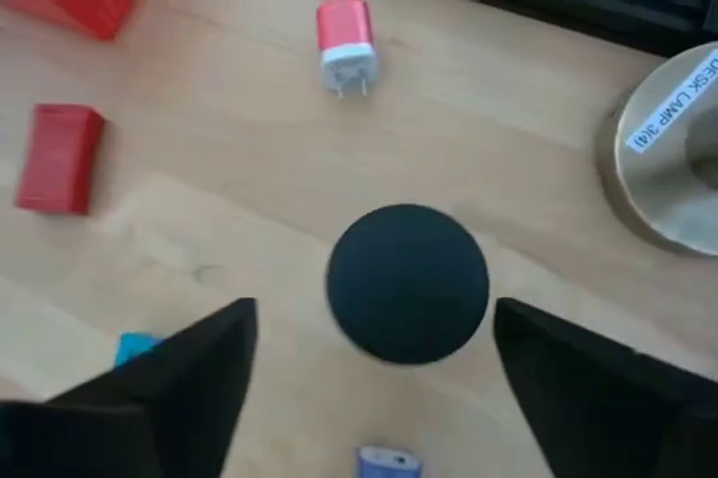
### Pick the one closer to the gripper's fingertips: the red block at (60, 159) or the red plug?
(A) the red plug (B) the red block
A

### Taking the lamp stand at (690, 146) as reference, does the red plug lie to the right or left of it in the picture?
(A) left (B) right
A

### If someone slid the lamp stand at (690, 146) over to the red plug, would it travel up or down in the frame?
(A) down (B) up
B

